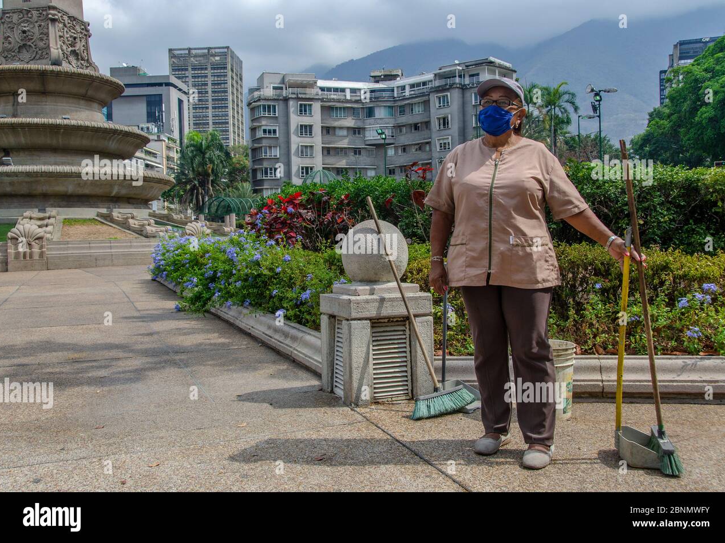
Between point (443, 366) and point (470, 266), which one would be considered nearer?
point (470, 266)

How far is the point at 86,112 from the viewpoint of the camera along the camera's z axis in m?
27.0

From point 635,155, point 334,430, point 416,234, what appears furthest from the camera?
point 635,155

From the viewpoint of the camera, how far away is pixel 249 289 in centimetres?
877

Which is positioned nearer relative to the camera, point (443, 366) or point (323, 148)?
point (443, 366)

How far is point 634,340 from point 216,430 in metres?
3.68

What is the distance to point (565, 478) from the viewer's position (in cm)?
350

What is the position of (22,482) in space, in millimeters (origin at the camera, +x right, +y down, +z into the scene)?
(-1860, 1152, 3527)

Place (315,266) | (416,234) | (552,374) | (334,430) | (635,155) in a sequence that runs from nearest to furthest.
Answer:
(552,374) → (334,430) → (315,266) → (416,234) → (635,155)

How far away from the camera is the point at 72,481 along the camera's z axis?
3.53 m

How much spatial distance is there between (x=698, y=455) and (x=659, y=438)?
0.48 metres

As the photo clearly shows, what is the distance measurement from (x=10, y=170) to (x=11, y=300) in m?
13.9

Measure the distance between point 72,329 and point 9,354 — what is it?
158 centimetres

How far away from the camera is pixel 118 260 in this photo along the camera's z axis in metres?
21.0

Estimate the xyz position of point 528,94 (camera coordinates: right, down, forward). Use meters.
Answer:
(15.20, -16.27, 58.85)

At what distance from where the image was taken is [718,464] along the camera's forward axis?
368 centimetres

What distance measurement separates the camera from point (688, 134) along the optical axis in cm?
4767

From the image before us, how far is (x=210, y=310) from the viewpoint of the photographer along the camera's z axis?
1037 centimetres

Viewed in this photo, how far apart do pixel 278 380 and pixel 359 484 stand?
264 centimetres

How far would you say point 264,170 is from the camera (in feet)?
255

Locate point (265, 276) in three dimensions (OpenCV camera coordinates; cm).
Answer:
(-128, 6, 850)

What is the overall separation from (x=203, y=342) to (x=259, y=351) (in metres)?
1.04
